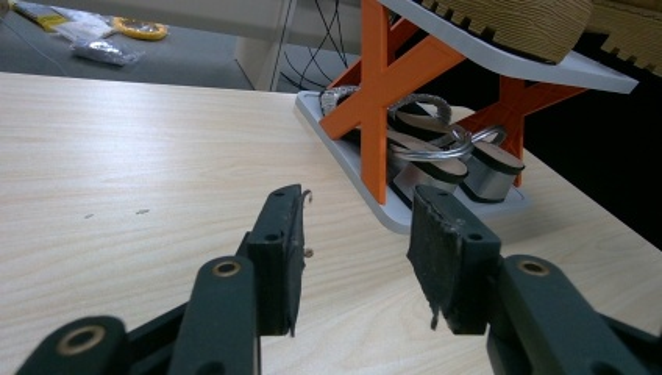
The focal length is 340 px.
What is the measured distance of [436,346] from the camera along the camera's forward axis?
23.8cm

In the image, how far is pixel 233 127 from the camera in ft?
1.21

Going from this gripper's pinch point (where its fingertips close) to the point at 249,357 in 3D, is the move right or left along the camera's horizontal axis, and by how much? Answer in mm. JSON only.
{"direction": "left", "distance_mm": 21}

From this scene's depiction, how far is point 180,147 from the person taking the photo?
31.6cm

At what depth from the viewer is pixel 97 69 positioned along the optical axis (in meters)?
1.54

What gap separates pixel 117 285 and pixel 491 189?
357 mm

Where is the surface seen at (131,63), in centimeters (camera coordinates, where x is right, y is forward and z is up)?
(-99.3, 168.1, 62.2)

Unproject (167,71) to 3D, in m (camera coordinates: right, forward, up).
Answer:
(-0.833, 1.724, 0.597)

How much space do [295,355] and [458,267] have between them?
6.27 inches

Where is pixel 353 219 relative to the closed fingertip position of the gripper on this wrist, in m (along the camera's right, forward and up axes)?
(0.012, 0.200, -0.022)

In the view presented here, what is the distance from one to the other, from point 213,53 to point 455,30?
82.75 inches

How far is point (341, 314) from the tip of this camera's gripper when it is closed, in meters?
0.14

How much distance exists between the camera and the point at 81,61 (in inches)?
61.28

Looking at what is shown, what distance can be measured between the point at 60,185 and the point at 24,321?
0.11 meters

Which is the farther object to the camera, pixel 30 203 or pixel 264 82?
pixel 264 82

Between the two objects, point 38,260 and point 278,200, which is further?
point 38,260

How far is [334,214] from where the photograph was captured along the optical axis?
12.22 inches

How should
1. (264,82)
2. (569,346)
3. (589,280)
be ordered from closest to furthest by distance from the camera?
(569,346) → (589,280) → (264,82)

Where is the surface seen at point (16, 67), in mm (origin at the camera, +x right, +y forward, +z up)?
(-1281, 1374, 488)

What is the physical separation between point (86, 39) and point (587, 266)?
211.5cm

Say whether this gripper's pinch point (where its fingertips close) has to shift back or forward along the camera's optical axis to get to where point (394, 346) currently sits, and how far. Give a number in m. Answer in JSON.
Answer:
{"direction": "forward", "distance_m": 0.114}

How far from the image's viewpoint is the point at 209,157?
0.32 metres

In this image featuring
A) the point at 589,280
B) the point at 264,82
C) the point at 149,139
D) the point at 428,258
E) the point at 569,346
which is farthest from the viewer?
the point at 264,82

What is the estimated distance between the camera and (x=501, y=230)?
0.38 metres

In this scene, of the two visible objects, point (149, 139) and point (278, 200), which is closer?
point (278, 200)

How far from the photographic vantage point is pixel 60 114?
30.0 centimetres

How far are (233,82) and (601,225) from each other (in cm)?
176.8
